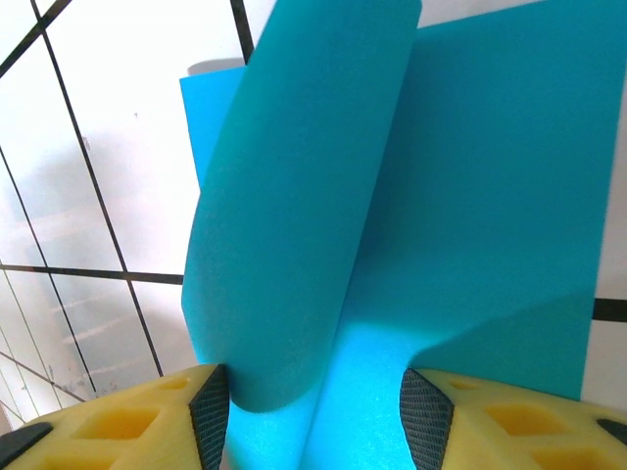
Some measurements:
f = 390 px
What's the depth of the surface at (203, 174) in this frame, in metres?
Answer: Approx. 0.111 m
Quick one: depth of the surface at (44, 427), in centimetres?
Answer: Approx. 6.4 cm
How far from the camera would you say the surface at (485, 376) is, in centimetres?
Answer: Approx. 7.8 cm
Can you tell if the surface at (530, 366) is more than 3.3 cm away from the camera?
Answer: Yes
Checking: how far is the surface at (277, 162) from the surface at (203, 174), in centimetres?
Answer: Approx. 4.9 cm
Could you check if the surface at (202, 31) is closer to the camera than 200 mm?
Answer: Yes
